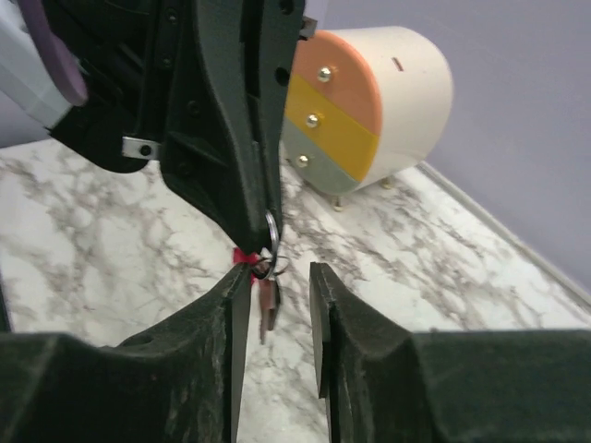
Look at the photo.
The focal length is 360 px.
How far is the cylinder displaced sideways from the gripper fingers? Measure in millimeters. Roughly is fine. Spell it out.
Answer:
Right one hundred three millimetres.
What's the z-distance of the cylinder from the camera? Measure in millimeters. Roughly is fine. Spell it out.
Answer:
Four hundred sixty-nine millimetres.
